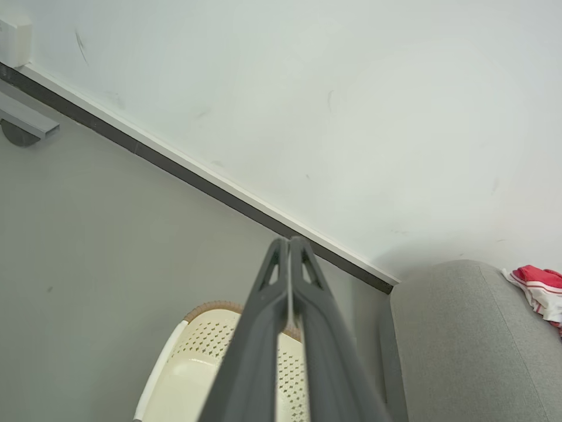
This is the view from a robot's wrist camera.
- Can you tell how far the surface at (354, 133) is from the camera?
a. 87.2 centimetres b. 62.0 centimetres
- b. 62.0 centimetres
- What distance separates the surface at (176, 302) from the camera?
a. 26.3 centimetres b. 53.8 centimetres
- b. 53.8 centimetres
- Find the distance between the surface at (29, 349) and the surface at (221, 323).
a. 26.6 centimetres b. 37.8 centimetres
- a. 26.6 centimetres
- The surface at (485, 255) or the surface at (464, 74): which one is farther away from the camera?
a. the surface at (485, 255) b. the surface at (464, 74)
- a. the surface at (485, 255)
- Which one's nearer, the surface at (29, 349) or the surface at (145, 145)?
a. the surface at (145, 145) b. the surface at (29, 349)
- b. the surface at (29, 349)
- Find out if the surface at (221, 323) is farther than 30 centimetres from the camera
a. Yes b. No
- a. Yes
